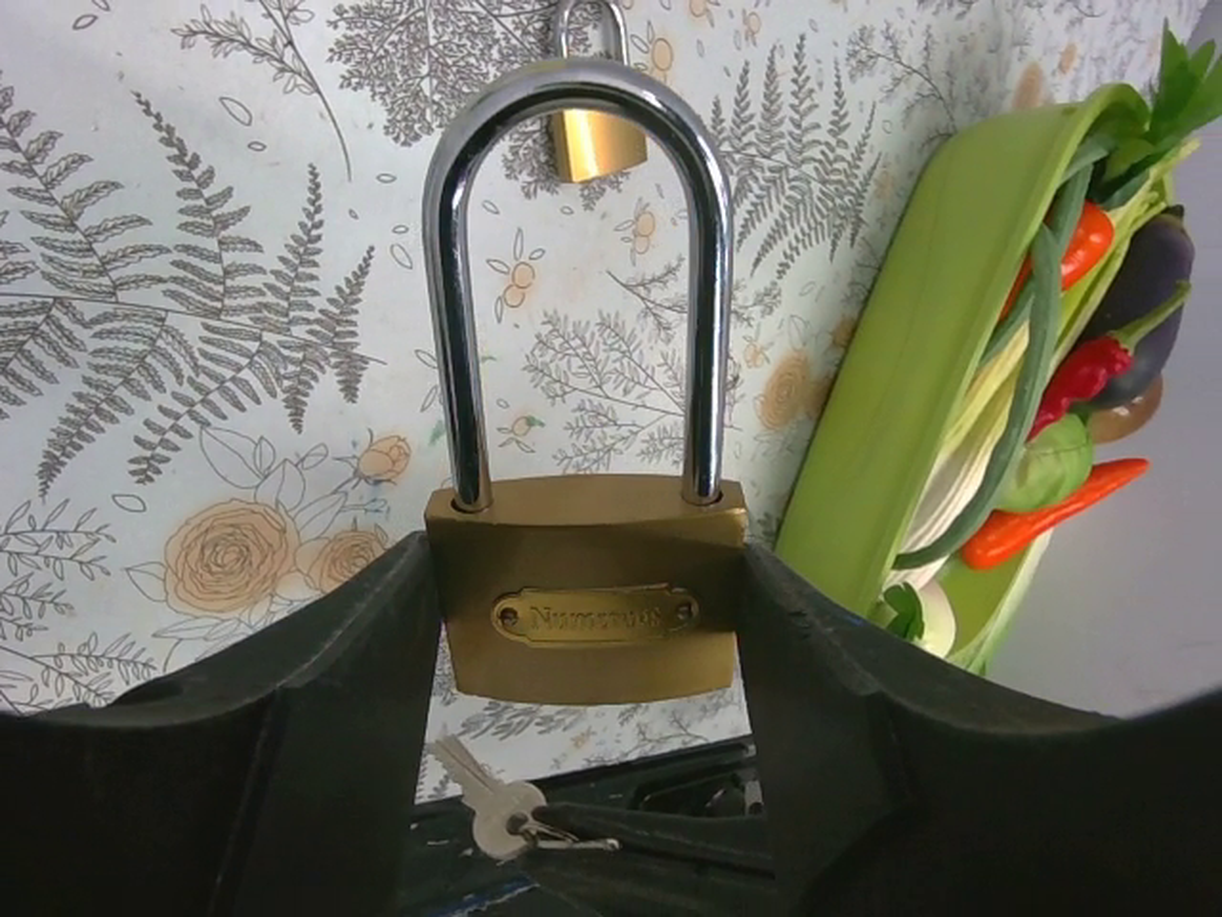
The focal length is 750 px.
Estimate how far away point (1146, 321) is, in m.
0.422
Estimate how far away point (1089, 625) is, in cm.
64.2
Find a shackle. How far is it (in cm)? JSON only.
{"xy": [545, 86], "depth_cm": 10.6}
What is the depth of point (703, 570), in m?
0.138
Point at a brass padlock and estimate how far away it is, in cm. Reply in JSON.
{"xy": [587, 587], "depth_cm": 13.8}
